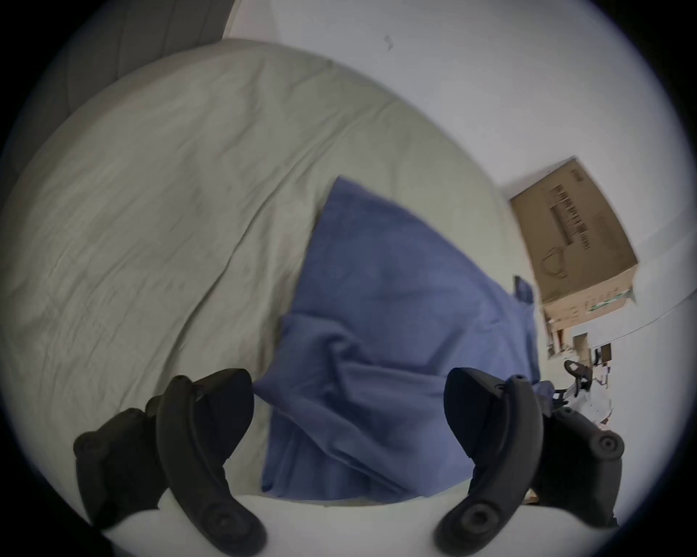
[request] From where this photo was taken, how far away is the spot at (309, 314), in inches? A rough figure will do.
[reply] 6 in
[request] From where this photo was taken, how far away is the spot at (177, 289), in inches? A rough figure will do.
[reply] 4 in
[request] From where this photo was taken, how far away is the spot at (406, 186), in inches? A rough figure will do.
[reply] 11 in
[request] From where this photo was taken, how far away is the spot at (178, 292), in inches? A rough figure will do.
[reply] 4 in
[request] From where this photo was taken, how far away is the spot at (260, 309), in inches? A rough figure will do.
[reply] 5 in
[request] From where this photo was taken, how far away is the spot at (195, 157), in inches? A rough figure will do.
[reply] 5 in
